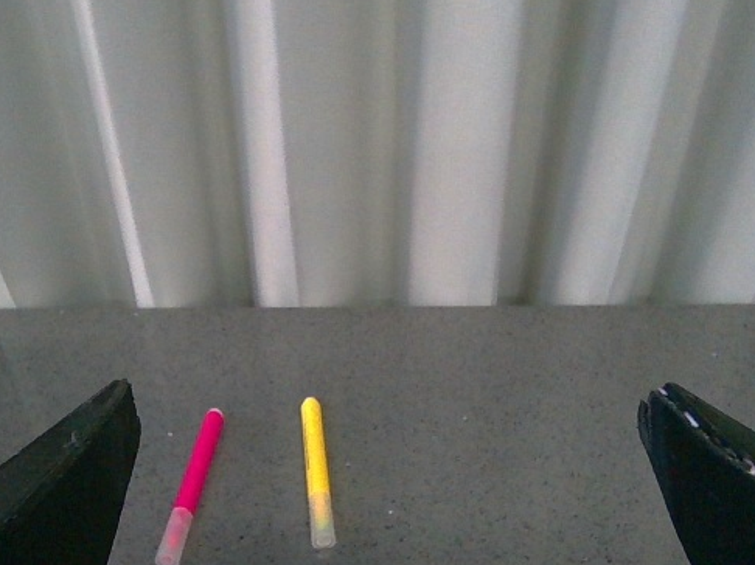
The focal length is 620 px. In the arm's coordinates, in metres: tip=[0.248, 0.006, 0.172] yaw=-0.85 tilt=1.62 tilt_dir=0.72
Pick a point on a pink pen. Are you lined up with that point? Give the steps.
Pink pen: at (168, 554)
Going straight down, the gripper lands: below the picture
Error right in the picture ≈ -0.121 m
Error up in the picture ≈ 0.188 m
Picture right, in the arm's axes = (cos(yaw), sin(yaw)) = (cos(-0.85), sin(-0.85)) = (0.660, -0.751)
Picture up, in the arm's axes = (-sin(yaw), cos(yaw)) = (0.751, 0.660)
Move = error right × picture right + error up × picture up = -0.121 × (0.660, -0.751) + 0.188 × (0.751, 0.660) = (0.061, 0.215) m
Target = tip + move = (0.248, 0.006) + (0.061, 0.215) = (0.309, 0.221) m
Distance to move = √(0.061² + 0.215²) = 0.223 m
Lined up (within 0.02 m)? 0.223 ≥ 0.02, so no
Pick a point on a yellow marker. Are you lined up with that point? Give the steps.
Yellow marker: at (317, 472)
Going straight down, the gripper lands: below the picture
Error right in the picture ≈ -0.026 m
Error up in the picture ≈ 0.249 m
Picture right, in the arm's axes = (cos(yaw), sin(yaw)) = (cos(-0.85), sin(-0.85)) = (0.660, -0.751)
Picture up, in the arm's axes = (-sin(yaw), cos(yaw)) = (0.751, 0.660)
Move = error right × picture right + error up × picture up = -0.026 × (0.660, -0.751) + 0.249 × (0.751, 0.660) = (0.170, 0.184) m
Target = tip + move = (0.248, 0.006) + (0.170, 0.184) = (0.418, 0.190) m
Distance to move = √(0.170² + 0.184²) = 0.251 m
Lined up (within 0.02 m)? 0.251 ≥ 0.02, so no
